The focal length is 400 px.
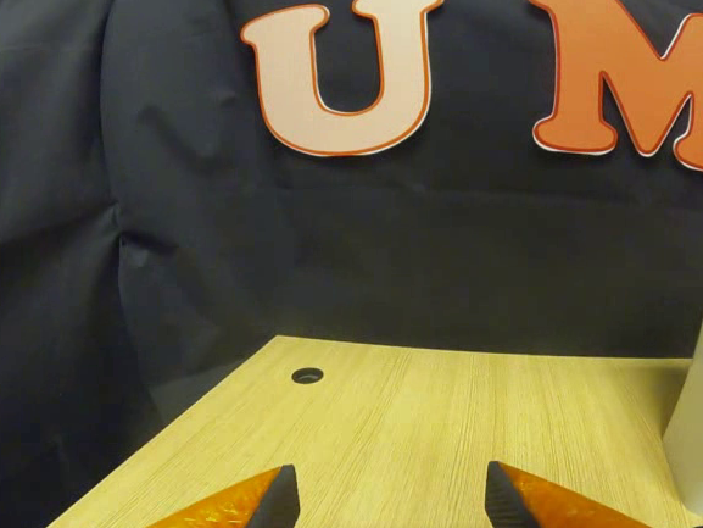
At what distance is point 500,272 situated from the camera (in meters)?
0.542

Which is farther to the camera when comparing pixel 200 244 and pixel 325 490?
pixel 200 244

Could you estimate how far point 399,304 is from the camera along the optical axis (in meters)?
0.615

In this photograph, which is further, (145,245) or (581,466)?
(145,245)

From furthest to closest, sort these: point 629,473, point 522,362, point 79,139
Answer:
point 522,362
point 79,139
point 629,473

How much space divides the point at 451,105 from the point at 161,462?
25.18 inches

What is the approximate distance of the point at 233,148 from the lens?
0.570 metres

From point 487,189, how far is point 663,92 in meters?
0.318

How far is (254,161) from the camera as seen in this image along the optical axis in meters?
0.581

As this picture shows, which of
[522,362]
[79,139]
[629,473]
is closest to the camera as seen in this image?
[629,473]

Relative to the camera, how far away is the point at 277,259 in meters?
0.646

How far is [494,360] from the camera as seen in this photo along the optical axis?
1.948 ft

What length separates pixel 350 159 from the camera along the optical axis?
1.773 feet

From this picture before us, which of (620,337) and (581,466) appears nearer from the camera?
(581,466)

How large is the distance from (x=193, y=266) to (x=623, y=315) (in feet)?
2.325

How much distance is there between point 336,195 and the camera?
1.879 ft

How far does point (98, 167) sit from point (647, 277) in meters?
0.841

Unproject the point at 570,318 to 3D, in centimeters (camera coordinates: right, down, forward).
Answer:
(34.2, 9.1, 53.5)

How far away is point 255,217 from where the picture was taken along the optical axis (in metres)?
0.619

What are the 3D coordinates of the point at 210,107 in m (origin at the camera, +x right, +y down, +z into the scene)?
(-0.221, -0.277, 0.534)

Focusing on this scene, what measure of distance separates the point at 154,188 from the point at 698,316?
2.965ft

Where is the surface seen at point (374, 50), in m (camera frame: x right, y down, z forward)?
(0.022, -0.327, 0.452)

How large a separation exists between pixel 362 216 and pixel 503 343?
0.324m
